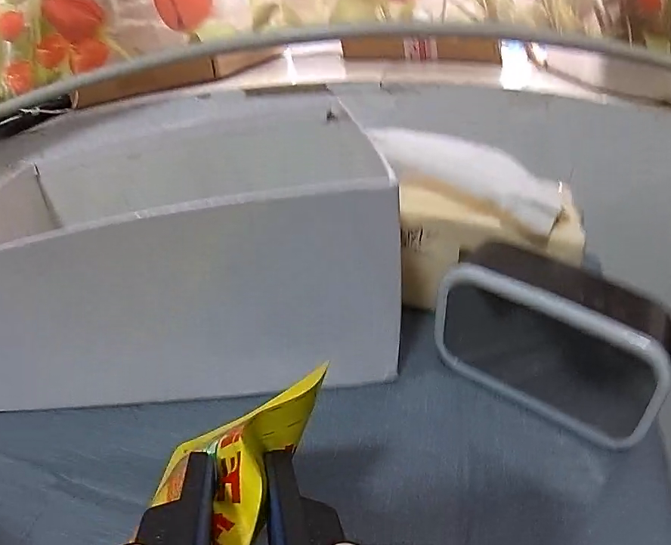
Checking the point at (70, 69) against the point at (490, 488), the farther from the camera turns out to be the point at (70, 69).
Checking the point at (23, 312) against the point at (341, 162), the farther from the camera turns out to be the point at (341, 162).
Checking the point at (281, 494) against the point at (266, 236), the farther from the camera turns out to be the point at (266, 236).
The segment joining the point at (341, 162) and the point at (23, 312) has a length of 28 cm.
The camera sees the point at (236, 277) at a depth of 22 cm.
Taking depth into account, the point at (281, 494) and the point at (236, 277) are 14 cm apart.
